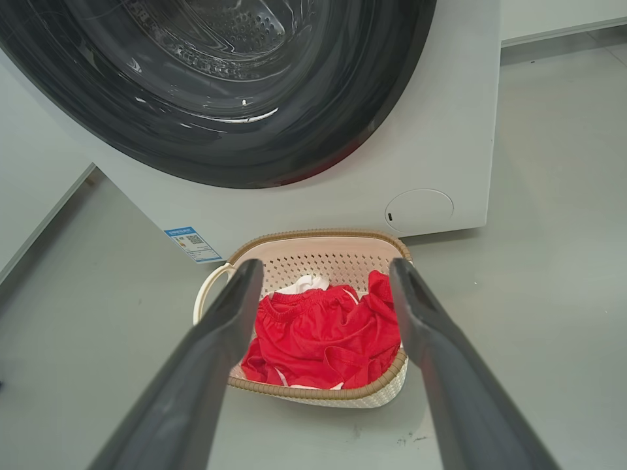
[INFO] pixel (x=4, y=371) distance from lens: 78 centimeters
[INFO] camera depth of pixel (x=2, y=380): 76 centimeters
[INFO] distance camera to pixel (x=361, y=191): 51 centimeters
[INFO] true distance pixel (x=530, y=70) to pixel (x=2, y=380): 157 centimeters
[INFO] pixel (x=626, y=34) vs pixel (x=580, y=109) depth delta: 14 centimeters
